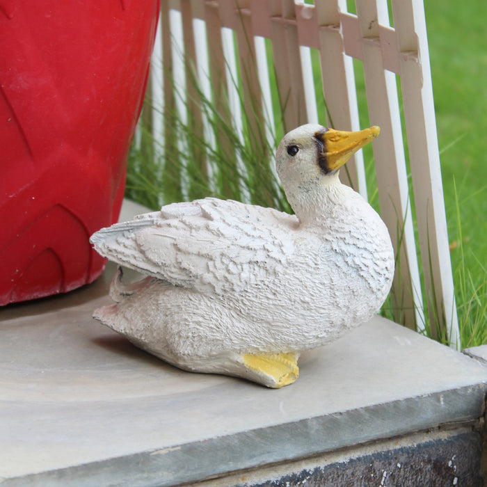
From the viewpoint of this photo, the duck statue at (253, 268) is 92.3 centimeters away.
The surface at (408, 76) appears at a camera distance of 105.0 centimeters.
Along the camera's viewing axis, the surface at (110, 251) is 97.5 centimeters out.
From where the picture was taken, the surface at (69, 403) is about 93.0 centimeters away.
